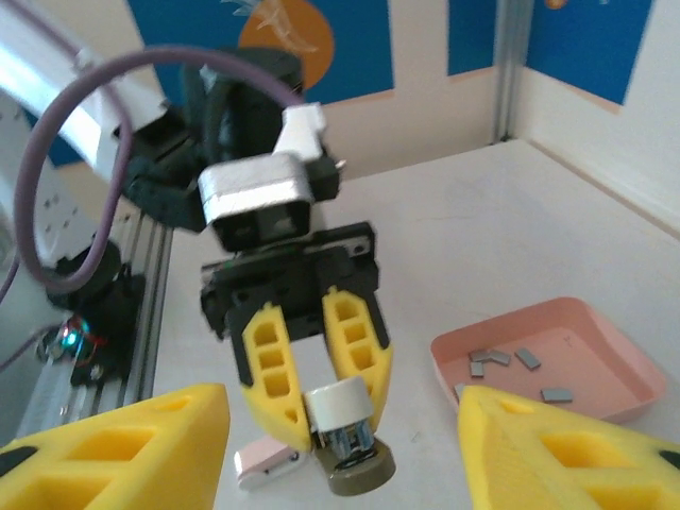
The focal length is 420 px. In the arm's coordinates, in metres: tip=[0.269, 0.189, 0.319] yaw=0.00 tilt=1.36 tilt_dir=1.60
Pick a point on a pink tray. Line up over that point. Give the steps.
Pink tray: at (610, 371)
Spot straight below the gripper: below the image
Gap right in the image ≈ 0.241 m
Gap up in the image ≈ 0.205 m
Image right, in the arm's axes = (cos(yaw), sin(yaw)) = (cos(0.00), sin(0.00)) = (1.000, 0.000)
Image up, in the arm's axes = (-sin(yaw), cos(yaw)) = (0.000, 1.000)
Move = gap right · image right + gap up · image up = 0.241 · (1.000, 0.000) + 0.205 · (0.000, 1.000) = (0.241, 0.205) m
Target = tip + move = (0.269, 0.189) + (0.241, 0.205) = (0.510, 0.394) m
Distance to move = √(0.241² + 0.205²) = 0.316 m
Lined up already (within 0.02 m)? 0.316 ≥ 0.02, so no
